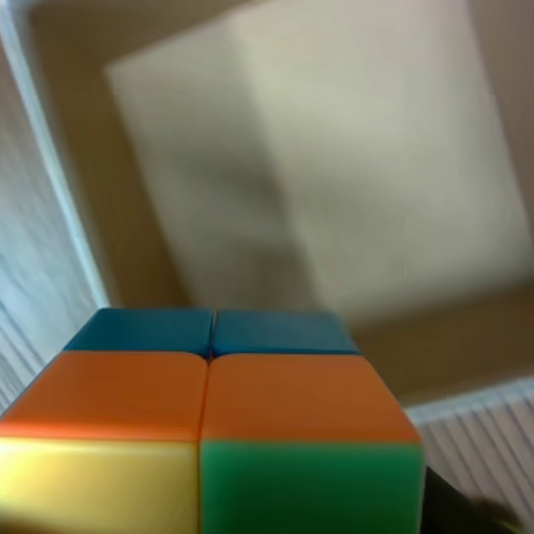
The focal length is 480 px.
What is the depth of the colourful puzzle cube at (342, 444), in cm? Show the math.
Real size ≈ 2.5 cm
Opposite edges: (202, 444), (420, 444)
Size in pixels = 420 - 202 = 218 px
Distance from the camera = focal length · real size / size in pixels = 480 · 2.5 / 218 = 5.5 cm
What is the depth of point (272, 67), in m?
0.249
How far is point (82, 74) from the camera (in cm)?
22.6
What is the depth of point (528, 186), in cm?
22.7
